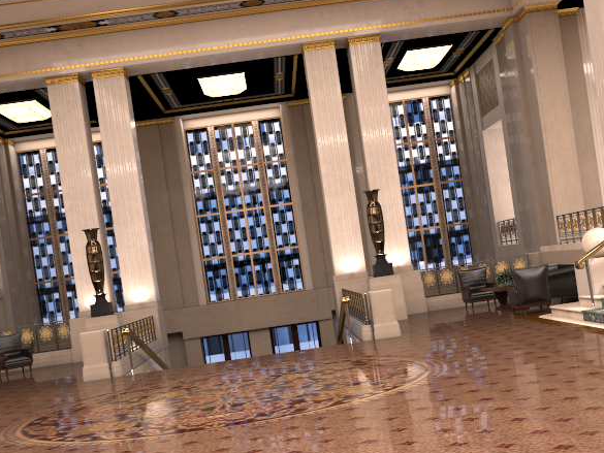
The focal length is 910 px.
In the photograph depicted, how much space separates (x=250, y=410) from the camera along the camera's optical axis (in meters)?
9.18

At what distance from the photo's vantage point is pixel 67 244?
27662mm

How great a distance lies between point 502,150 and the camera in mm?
25508

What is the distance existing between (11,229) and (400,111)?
39.6 ft

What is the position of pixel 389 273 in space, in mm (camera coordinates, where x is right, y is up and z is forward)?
(1840, -999, 19010)

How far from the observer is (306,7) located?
20573 mm

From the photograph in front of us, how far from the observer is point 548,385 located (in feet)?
26.4

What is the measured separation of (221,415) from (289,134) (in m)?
18.9

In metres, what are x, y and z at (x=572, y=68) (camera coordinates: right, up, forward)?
(6.15, 3.58, 20.82)

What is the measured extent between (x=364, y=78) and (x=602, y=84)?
20.7 ft

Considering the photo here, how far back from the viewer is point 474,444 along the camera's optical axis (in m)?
6.09

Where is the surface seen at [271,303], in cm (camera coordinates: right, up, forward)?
(-91, -229, 2673)

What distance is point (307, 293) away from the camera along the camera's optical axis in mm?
26770

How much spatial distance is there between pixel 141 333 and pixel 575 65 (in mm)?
11389

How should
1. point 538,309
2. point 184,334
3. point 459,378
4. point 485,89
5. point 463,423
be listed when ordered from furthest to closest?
point 184,334
point 485,89
point 538,309
point 459,378
point 463,423

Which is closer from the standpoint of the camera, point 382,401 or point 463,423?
point 463,423

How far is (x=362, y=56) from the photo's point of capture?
815 inches

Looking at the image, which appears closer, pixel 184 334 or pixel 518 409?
pixel 518 409

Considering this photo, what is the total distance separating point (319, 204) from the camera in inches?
1073

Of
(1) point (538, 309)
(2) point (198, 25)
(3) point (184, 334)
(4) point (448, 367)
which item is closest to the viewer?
(4) point (448, 367)

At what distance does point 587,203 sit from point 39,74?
12619mm

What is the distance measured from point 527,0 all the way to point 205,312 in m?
12.7
